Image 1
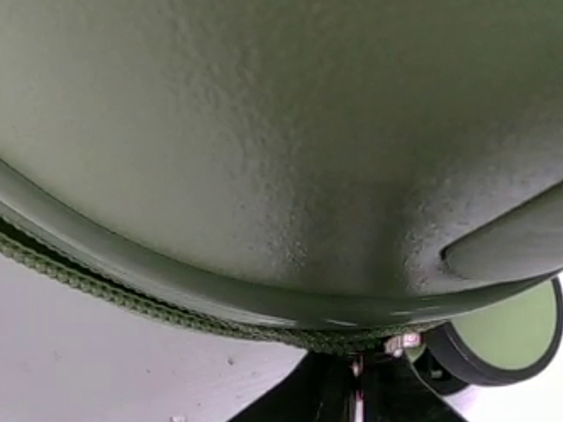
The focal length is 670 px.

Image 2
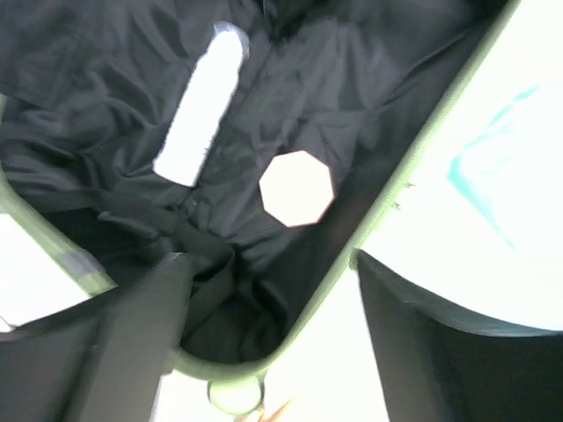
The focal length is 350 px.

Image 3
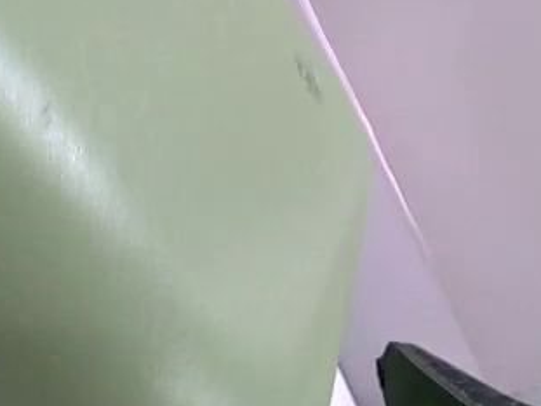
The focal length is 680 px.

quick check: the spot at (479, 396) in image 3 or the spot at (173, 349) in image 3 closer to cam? The spot at (479, 396) in image 3.
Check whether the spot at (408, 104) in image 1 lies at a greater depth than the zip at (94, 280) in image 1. No.
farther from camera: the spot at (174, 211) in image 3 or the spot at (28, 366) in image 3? The spot at (174, 211) in image 3.
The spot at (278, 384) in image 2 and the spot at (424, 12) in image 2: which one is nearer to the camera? The spot at (424, 12) in image 2.
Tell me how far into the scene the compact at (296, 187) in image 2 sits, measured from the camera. About 31.2 cm.
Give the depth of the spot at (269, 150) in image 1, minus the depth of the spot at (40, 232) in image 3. -10.3 cm.
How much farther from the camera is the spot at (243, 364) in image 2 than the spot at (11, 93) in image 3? 9.0 cm.
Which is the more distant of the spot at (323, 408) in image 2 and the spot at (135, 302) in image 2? The spot at (323, 408) in image 2.
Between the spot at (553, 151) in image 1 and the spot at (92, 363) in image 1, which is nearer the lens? The spot at (553, 151) in image 1.
